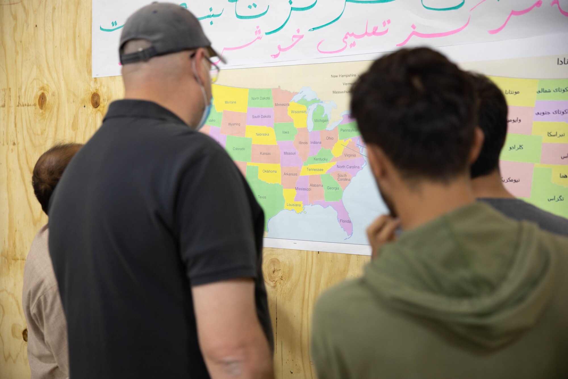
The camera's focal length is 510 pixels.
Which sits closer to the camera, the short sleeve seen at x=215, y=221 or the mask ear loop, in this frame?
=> the short sleeve
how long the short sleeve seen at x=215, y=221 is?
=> approx. 0.221 metres
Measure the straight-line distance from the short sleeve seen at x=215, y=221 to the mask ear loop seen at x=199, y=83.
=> approx. 0.330 metres
